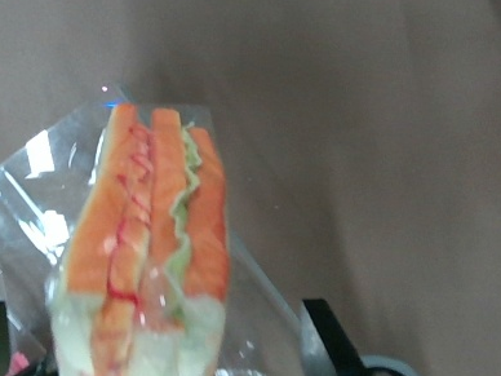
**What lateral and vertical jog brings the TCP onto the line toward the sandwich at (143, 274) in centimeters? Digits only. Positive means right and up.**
(-0.3, 1.7)

